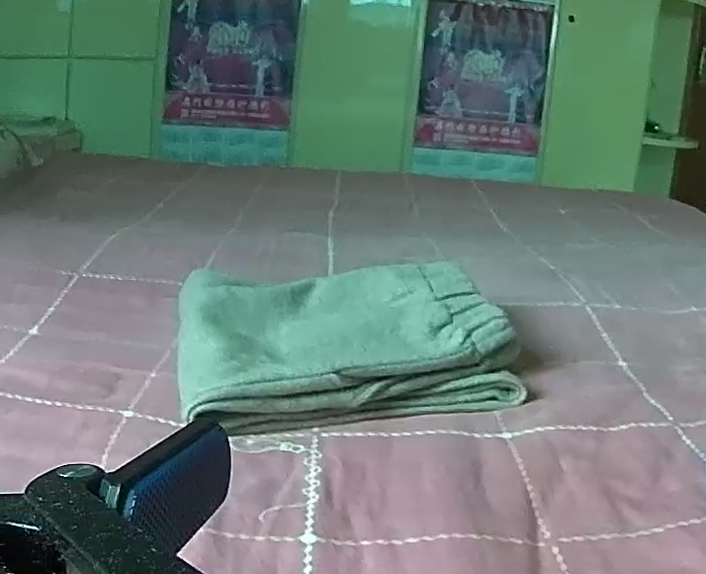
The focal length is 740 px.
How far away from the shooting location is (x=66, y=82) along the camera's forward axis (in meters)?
2.06

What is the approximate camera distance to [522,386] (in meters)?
0.65

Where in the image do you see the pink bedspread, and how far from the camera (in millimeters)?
(669, 299), 909 millimeters

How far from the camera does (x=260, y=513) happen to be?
0.47 meters

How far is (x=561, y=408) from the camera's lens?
0.63 m

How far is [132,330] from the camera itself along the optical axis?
2.383 feet

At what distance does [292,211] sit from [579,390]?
0.70m

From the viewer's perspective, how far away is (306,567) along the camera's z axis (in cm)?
40.9

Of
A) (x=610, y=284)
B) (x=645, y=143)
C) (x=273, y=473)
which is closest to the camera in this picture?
(x=273, y=473)

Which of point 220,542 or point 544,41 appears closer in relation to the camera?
point 220,542

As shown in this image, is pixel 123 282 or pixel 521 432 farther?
pixel 123 282

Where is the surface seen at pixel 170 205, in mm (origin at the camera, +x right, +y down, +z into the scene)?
(-303, -131, 1202)

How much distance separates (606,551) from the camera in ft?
1.41

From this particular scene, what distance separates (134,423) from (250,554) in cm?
18.6

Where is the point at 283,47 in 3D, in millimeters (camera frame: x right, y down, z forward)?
(-215, -685, 2082)

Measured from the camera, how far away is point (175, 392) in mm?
617

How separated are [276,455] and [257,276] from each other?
1.266ft

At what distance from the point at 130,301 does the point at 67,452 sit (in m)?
0.30
